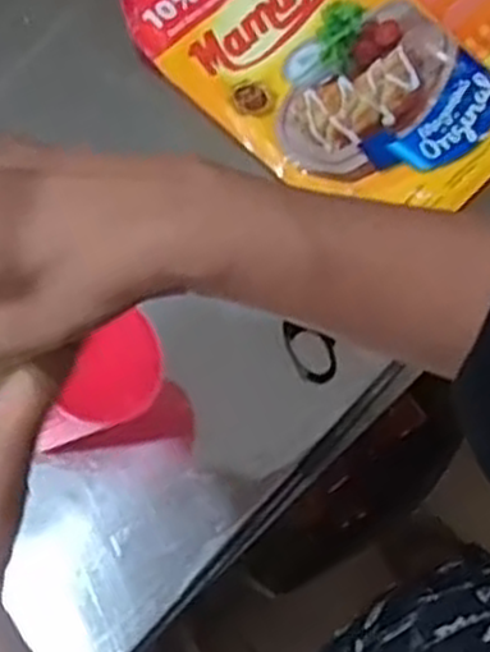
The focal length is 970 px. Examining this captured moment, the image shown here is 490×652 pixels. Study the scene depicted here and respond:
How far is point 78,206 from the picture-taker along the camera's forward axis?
280mm

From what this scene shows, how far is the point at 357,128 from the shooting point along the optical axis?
63.7 centimetres

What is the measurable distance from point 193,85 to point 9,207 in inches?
15.63

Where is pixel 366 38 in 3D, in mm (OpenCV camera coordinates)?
(82, -192, 654)

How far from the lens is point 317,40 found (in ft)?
2.165

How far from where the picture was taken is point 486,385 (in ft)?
1.073

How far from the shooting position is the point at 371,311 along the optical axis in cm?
29.8

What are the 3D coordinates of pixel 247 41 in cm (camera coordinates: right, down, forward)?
(0.2, -19.3, 66.9)

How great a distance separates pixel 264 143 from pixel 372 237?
357mm

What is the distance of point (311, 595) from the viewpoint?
1.265 m

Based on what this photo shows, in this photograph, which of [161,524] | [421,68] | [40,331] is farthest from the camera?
[421,68]

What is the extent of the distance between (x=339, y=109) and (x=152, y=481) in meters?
0.270

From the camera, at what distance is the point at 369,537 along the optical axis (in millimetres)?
1257

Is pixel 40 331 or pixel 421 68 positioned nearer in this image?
pixel 40 331

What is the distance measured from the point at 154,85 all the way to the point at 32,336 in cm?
41.3

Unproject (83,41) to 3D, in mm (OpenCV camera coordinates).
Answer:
(-109, -193, 674)

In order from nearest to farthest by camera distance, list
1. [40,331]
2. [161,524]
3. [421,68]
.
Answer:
1. [40,331]
2. [161,524]
3. [421,68]

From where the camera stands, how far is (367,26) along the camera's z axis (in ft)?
2.151

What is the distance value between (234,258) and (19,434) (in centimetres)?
10.3

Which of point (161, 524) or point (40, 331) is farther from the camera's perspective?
point (161, 524)

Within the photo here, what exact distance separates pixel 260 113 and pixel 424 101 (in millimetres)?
108

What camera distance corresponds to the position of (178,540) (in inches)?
22.74
